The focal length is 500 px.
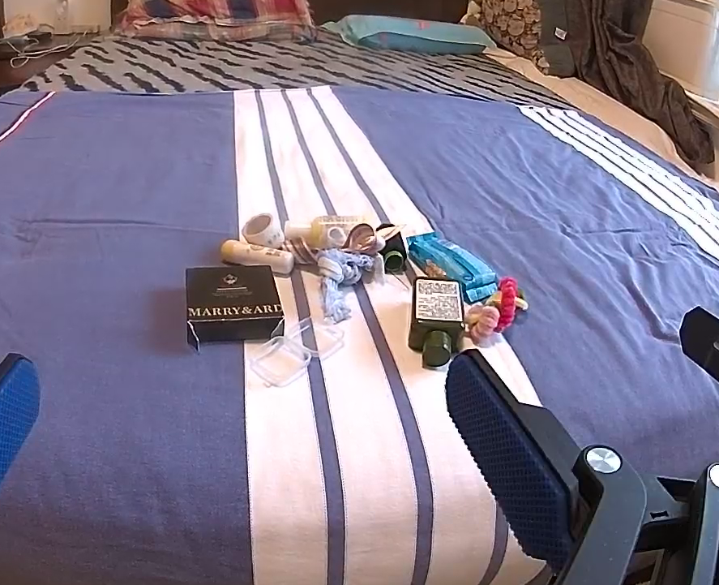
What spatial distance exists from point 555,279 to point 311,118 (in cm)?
51.9

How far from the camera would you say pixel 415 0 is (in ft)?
5.925

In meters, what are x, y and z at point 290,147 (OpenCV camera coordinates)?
(-0.096, -0.208, 0.691)

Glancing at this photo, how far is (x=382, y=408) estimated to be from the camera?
1.048ft

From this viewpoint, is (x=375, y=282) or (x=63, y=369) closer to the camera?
(x=63, y=369)

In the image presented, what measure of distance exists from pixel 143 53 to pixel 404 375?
4.256ft

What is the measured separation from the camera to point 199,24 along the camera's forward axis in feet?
4.511

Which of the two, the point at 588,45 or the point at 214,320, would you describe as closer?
the point at 214,320

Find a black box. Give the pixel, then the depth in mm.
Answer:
[234, 315], 349 mm

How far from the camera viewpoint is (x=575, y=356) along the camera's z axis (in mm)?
377

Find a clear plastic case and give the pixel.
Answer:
[295, 351]

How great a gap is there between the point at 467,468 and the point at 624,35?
1.563 m

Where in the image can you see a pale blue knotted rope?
(340, 278)

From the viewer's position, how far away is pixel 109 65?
42.22 inches

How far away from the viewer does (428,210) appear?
0.563m

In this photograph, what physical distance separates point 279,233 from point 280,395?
0.589ft

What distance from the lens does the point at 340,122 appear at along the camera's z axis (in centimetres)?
79.6

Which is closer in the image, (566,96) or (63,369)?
(63,369)

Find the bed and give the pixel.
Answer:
(100, 213)

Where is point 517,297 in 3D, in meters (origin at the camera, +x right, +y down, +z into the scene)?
(0.135, 0.007, 0.410)

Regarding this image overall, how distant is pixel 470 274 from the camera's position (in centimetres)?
42.8
